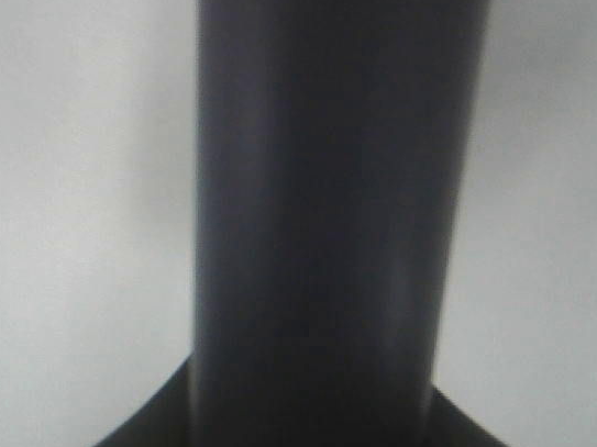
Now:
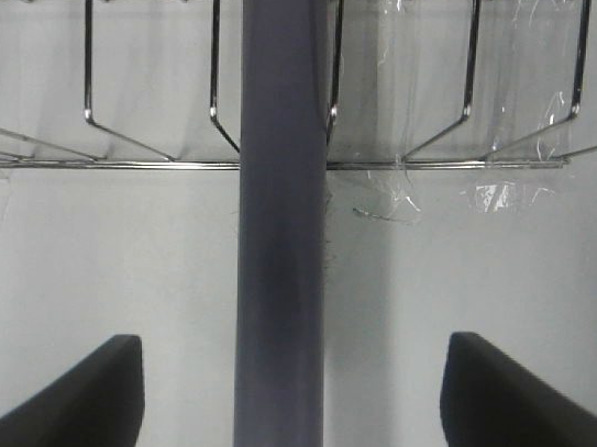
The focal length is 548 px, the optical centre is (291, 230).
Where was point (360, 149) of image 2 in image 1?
out of view
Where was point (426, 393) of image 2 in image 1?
out of view
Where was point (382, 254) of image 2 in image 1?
out of view
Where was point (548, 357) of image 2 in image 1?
out of view
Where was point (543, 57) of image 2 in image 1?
out of view
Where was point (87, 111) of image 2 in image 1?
out of view
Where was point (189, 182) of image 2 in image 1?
out of view
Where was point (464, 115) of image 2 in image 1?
out of view
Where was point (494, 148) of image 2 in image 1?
out of view
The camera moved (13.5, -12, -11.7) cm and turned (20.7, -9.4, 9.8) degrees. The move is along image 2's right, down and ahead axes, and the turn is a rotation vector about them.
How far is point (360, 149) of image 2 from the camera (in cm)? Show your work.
Match in image 1: out of view, so can't triangulate
Estimated depth: about 26.8 cm
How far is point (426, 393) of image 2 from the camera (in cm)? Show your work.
Match in image 1: out of view, so can't triangulate
Estimated depth: about 27.8 cm
